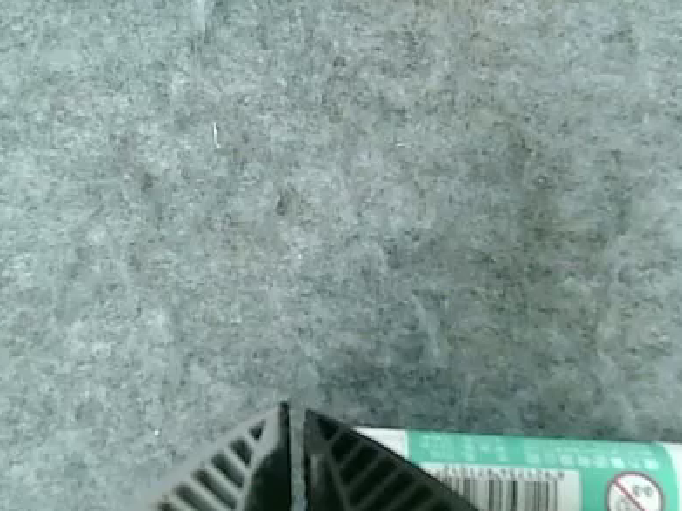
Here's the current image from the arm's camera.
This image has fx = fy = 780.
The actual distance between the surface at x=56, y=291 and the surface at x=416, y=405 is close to 78 mm.
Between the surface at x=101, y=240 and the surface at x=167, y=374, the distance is 33 mm.
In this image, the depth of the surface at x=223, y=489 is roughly 107 mm.
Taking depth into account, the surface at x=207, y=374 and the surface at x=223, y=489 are 53 mm apart.
